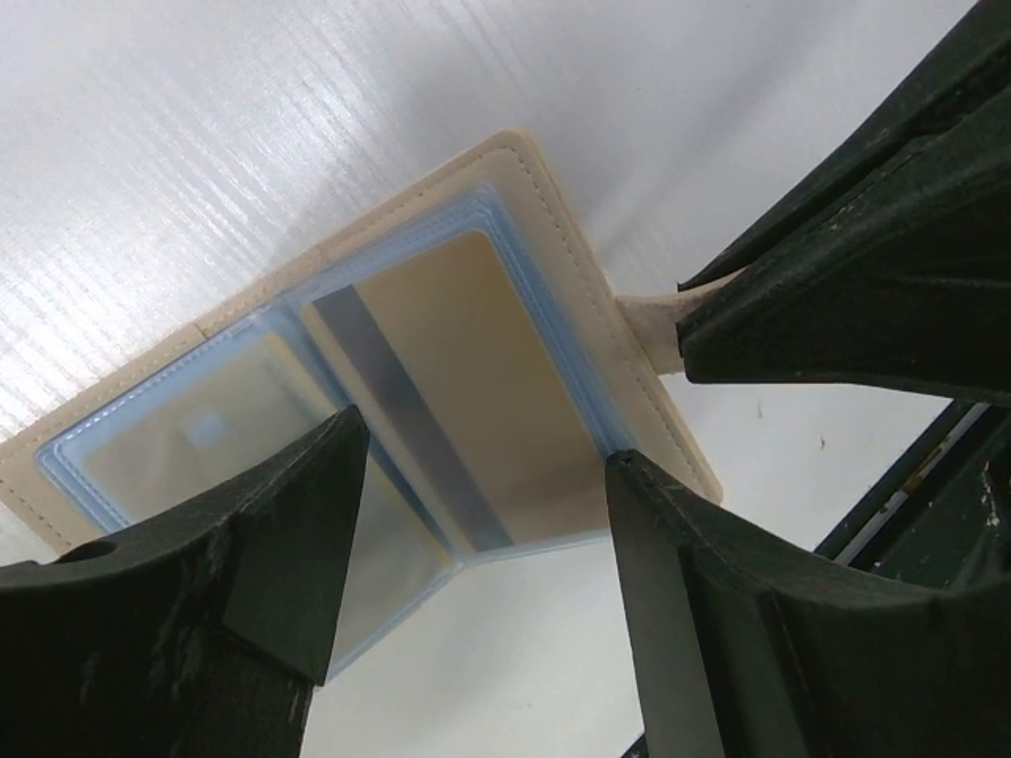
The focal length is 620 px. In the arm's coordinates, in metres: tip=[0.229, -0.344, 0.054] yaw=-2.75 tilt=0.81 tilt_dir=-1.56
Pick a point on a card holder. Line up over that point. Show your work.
Card holder: at (458, 315)
Going straight down, the gripper lands at: (473, 456)
Gap right in the image ≈ -0.007 m
Gap up in the image ≈ 0.036 m
Image right, in the arm's axes = (cos(yaw), sin(yaw)) = (cos(-2.75), sin(-2.75)) = (-0.924, -0.382)
Image up, in the arm's axes = (-sin(yaw), cos(yaw)) = (0.382, -0.924)
Move = gap right · image right + gap up · image up = -0.007 · (-0.924, -0.382) + 0.036 · (0.382, -0.924) = (0.020, -0.031) m
Target = tip + move = (0.229, -0.344) + (0.020, -0.031) = (0.249, -0.375) m
Length of the move = √(0.020² + (-0.031)²) = 0.037 m
Lined up before moving (within 0.02 m)? 0.037 ≥ 0.02, so no
